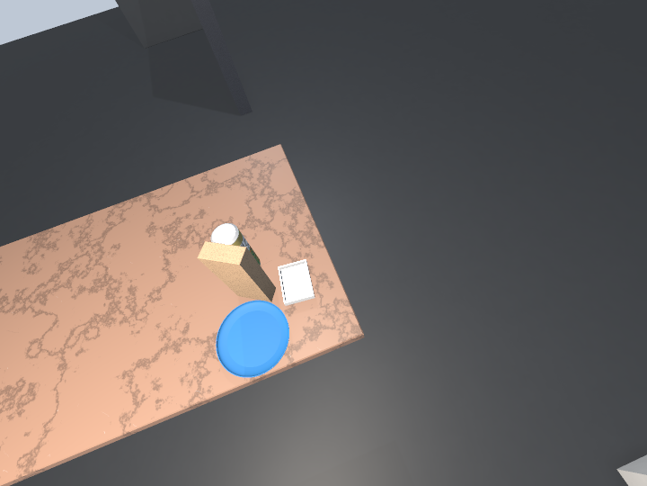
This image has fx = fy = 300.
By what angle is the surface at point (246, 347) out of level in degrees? 0
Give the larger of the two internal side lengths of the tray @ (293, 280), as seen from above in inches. 3
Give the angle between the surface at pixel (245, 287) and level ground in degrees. 90
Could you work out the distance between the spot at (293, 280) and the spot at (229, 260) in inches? 7
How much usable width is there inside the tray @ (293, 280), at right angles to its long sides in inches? 2
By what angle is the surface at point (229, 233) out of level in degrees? 1
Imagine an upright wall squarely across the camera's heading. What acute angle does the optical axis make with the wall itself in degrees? 31
